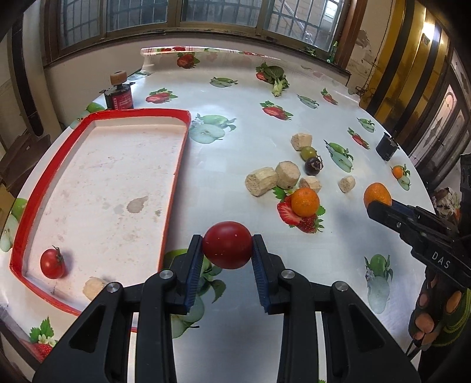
When the orange located at (x=305, y=200) and the red tomato located at (x=228, y=241) are slid together sideways, which edge of the orange located at (x=305, y=200) makes contact, right or left?
left
Copying the photo's arrangement of the red tomato located at (x=228, y=241) and the orange located at (x=305, y=200) onto a shelf, which side would the orange located at (x=305, y=200) occupy, right or left?
right
If a radar at the camera scanned the scene, which of the orange located at (x=305, y=200) or the red tomato located at (x=228, y=241) would give the shorter echo delay?
the red tomato
